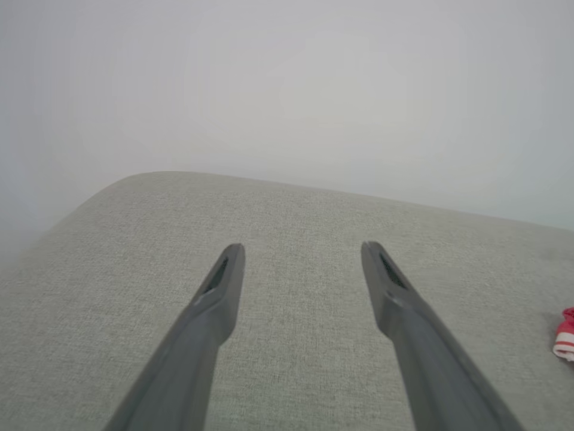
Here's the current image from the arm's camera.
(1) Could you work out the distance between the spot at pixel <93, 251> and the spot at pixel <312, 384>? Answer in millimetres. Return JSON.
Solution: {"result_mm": 218}
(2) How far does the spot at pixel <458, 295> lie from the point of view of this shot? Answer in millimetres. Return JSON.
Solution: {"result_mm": 239}
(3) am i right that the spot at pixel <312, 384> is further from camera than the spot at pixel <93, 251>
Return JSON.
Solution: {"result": false}
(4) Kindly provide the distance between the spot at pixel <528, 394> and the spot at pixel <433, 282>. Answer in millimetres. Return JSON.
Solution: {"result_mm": 97}
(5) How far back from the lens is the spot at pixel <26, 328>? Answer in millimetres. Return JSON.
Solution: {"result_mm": 203}
